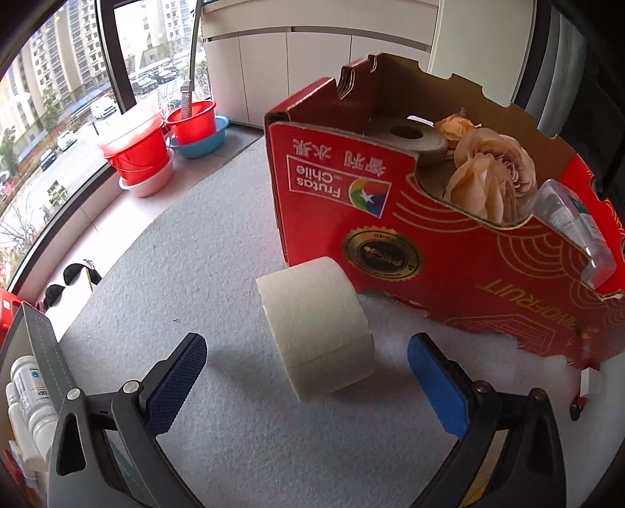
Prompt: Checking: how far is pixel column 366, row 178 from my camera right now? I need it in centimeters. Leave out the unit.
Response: 6.3

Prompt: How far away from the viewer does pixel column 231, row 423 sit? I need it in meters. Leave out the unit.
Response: 0.091

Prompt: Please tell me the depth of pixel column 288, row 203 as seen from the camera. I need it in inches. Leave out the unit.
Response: 3.4

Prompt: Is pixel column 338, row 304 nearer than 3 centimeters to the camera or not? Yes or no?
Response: No

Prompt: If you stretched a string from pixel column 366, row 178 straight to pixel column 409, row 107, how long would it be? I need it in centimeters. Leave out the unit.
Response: 23.3

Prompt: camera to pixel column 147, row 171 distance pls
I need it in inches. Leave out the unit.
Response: 34.0

